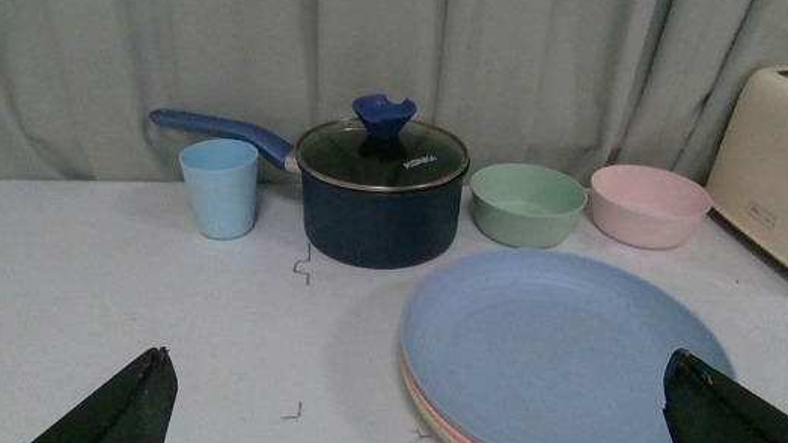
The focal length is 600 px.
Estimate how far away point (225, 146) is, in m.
0.617
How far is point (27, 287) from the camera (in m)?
0.541
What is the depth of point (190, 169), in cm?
56.1
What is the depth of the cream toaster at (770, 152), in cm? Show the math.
Real size ≈ 19.1 cm
Endpoints: (770, 68), (770, 256)
Size in pixels = 256 − 68 = 188 px
Distance from the camera = focal length × real size / size in pixels = 600 × 19.1 / 188 = 61.0 cm
